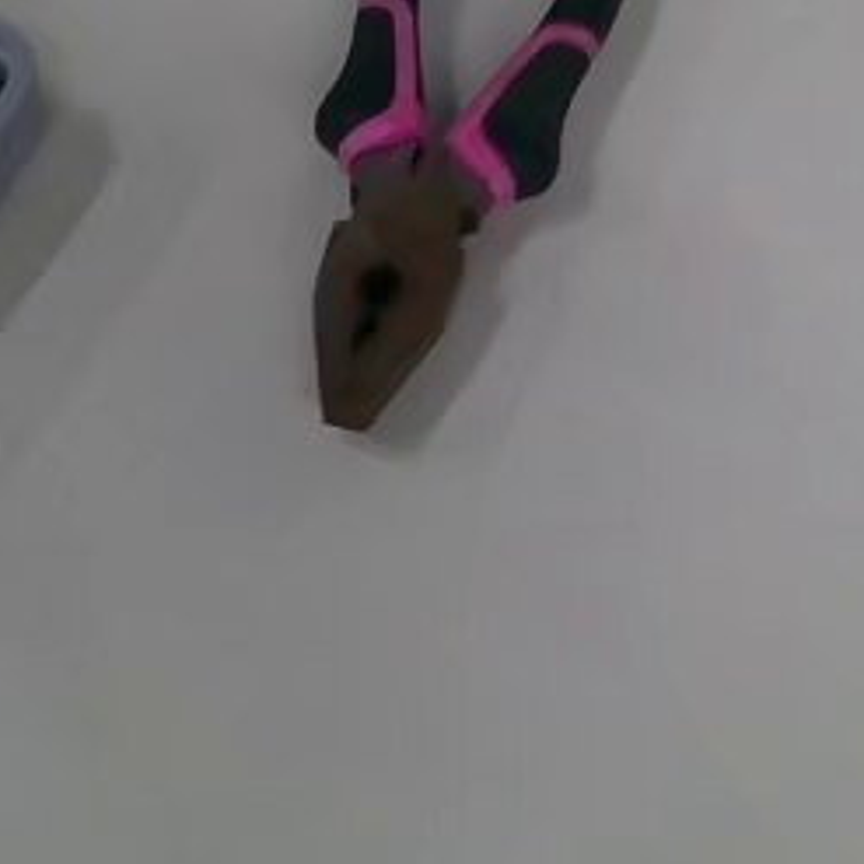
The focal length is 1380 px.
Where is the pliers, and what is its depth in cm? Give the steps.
Pixel: (421, 194)
Edge pixels: (332, 89), (557, 166)
Size in pixels = sqrt((557 - 332)^2 + (166 - 89)^2) = 238 px
Actual size ≈ 4.8 cm
Depth = focal length * actual size / size in pixels = 1380 * 4.8 / 238 = 27.8 cm
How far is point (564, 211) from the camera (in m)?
0.271
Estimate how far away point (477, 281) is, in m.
0.264
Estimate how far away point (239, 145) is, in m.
0.286
